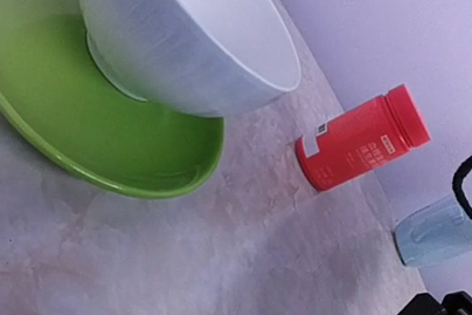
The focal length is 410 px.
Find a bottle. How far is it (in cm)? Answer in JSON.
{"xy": [384, 128], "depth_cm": 29.9}
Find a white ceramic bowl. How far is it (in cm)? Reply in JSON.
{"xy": [187, 33], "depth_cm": 12.9}
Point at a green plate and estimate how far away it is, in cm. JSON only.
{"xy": [143, 150], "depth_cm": 18.0}
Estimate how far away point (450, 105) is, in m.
0.571
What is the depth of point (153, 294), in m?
0.159
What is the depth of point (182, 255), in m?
0.183
